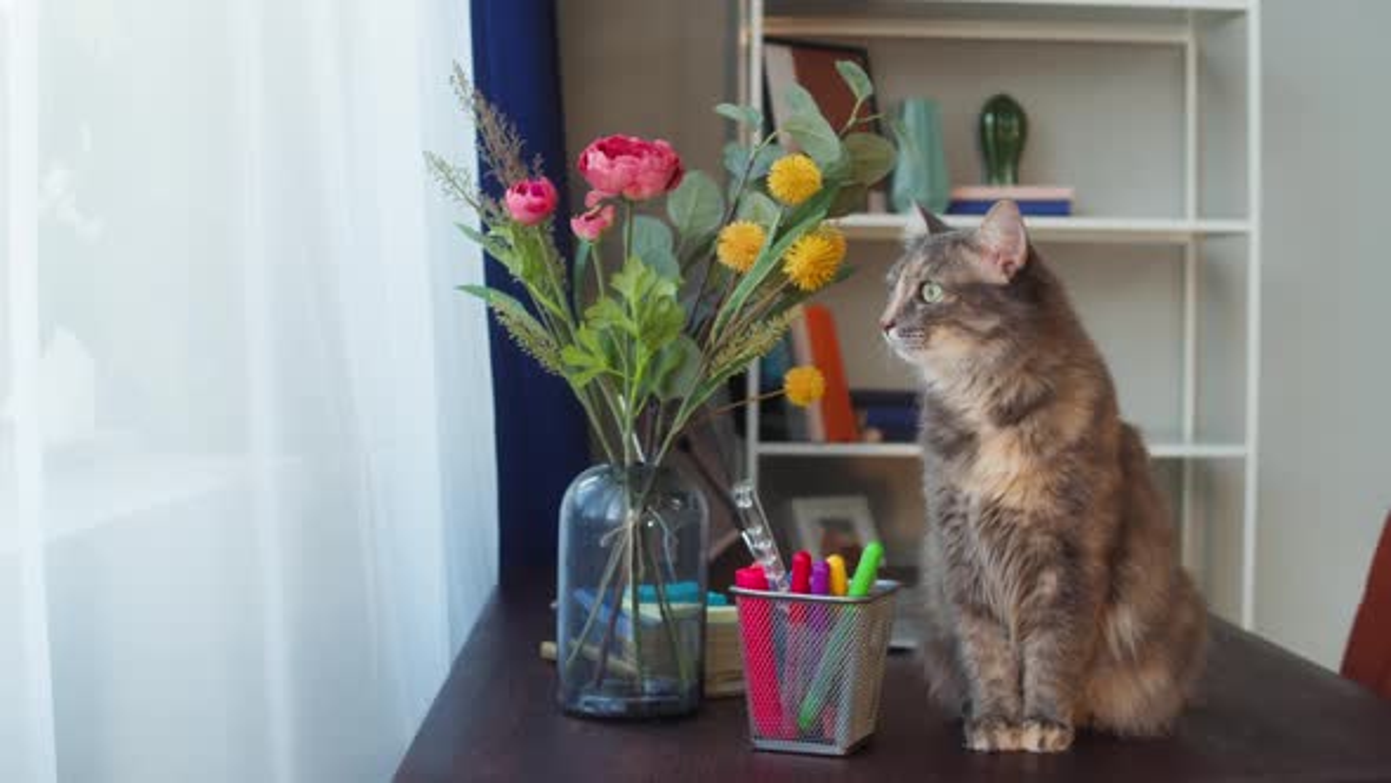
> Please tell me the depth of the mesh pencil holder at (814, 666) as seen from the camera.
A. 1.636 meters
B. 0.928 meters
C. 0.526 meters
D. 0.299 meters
A
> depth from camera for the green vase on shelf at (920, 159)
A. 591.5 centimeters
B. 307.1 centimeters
B
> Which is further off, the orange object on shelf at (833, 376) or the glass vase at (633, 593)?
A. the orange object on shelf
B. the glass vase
A
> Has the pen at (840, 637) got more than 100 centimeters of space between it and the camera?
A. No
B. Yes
B
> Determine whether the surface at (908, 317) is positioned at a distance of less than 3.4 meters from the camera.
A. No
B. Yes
B
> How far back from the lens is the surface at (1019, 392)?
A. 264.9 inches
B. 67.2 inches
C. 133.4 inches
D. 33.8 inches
B
